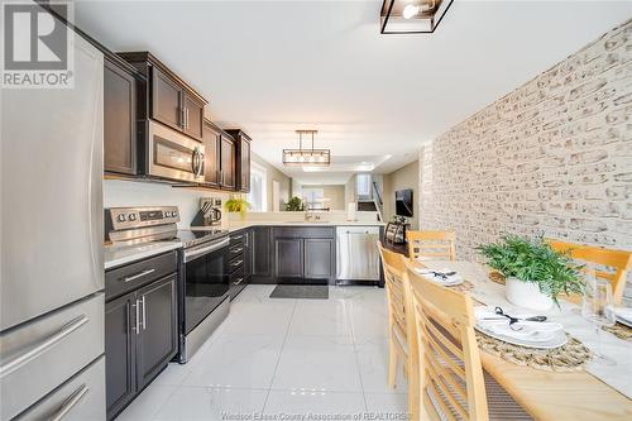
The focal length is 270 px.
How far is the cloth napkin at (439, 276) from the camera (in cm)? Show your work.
Opposite edges: (415, 271), (461, 277)
Real size ≈ 27.7 cm
Size in pixels = sqrt((461 - 415)^2 + (277 - 271)^2) = 46 px
Distance from the camera = focal length * real size / size in pixels = 270 * 27.7 / 46 = 162.6 cm
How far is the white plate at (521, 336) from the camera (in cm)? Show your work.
Opposite edges: (476, 330), (568, 334)
Real size ≈ 30.1 cm
Size in pixels = sqrt((568 - 476)^2 + (334 - 330)^2) = 92 px
Distance from the camera = focal length * real size / size in pixels = 270 * 30.1 / 92 = 88.3 cm
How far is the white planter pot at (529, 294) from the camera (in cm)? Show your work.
Opposite edges: (505, 290), (553, 300)
Real size ≈ 22.3 cm
Size in pixels = sqrt((553 - 505)^2 + (300 - 290)^2) = 49 px
Distance from the camera = focal length * real size / size in pixels = 270 * 22.3 / 49 = 122.9 cm
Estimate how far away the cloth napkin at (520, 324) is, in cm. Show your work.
Opposite edges: (475, 317), (564, 335)
Real size ≈ 32.7 cm
Size in pixels = sqrt((564 - 475)^2 + (335 - 317)^2) = 91 px
Distance from the camera = focal length * real size / size in pixels = 270 * 32.7 / 91 = 97.0 cm
